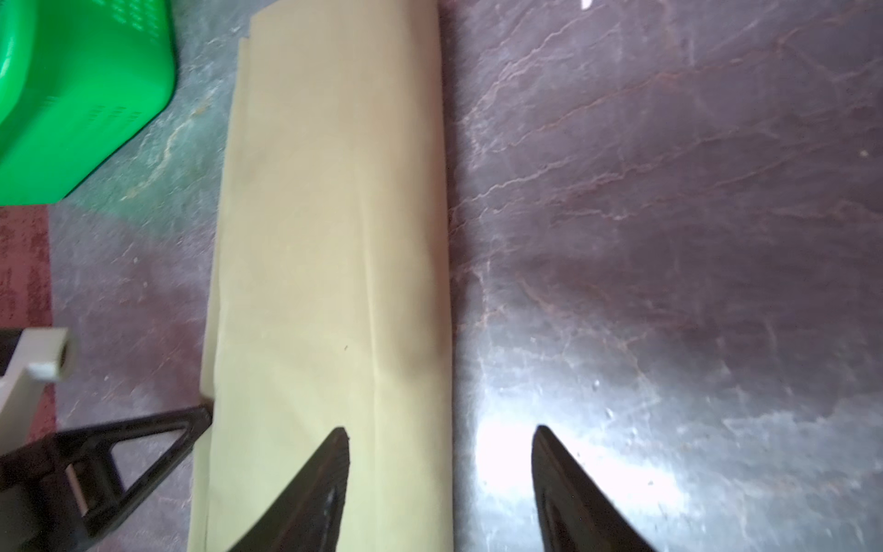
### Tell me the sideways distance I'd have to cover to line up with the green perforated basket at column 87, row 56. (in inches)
left: 9.7

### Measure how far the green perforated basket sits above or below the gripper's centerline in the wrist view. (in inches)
up: 4.5

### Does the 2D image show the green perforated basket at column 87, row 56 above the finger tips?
yes

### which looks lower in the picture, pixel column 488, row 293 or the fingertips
the fingertips

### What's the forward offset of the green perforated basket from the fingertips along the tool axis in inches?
8.0

